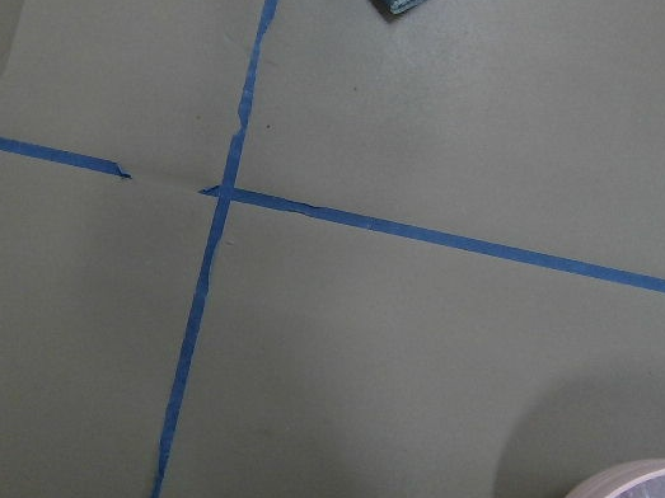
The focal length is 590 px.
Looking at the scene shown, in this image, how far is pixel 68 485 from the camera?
44.4 cm

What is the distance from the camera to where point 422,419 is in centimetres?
44.8

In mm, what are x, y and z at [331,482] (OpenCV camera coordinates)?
(-1, 175, 446)

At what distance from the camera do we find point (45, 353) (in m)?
0.448

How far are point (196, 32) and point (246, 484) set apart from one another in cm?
34.9

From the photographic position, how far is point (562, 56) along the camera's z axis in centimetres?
46.2

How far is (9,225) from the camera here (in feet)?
1.482

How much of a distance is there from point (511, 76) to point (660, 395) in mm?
274

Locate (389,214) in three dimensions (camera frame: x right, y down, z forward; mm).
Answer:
(44, -27, 455)

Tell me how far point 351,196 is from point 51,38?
0.864 ft

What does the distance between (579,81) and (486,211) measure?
0.424 feet

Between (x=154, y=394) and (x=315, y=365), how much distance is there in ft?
0.402

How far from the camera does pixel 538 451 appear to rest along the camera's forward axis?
1.469ft

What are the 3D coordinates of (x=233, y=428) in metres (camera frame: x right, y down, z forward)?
(-0.074, 0.135, 0.447)

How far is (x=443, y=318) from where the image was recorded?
45.2cm

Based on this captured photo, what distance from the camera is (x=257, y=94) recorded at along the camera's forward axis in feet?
1.502

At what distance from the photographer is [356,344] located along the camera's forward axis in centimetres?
45.0

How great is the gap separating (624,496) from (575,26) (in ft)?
1.160
